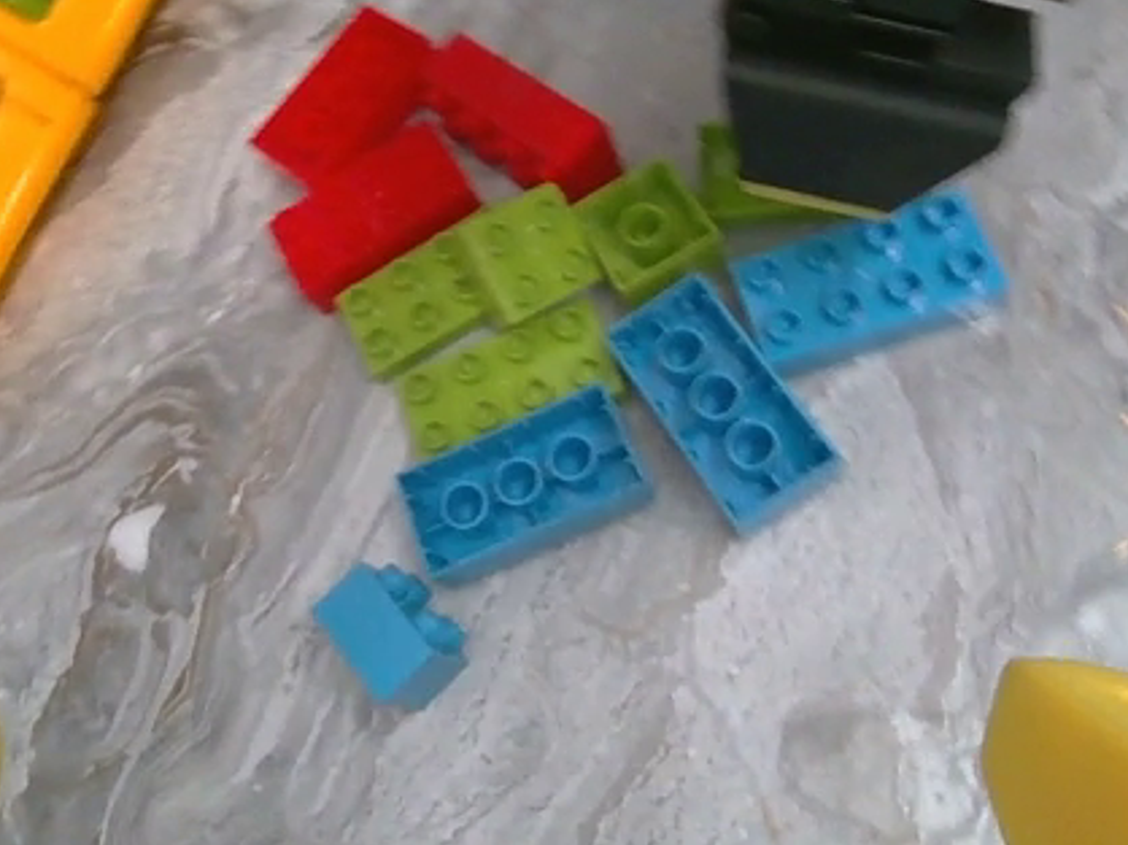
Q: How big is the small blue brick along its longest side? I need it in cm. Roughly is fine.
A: 4 cm
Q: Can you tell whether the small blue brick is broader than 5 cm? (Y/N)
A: N
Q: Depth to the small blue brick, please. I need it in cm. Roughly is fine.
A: 27 cm
